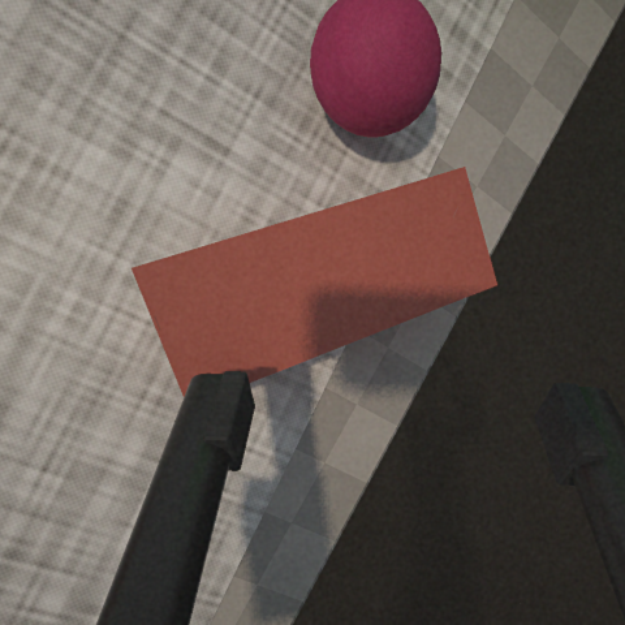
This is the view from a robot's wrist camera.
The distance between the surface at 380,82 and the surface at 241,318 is 2.9 inches.
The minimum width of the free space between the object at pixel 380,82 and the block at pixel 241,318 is 0.7 inches.
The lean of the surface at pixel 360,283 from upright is 90°.
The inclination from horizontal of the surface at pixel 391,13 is 11°.
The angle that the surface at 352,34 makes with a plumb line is 53°.
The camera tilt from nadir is 12°.
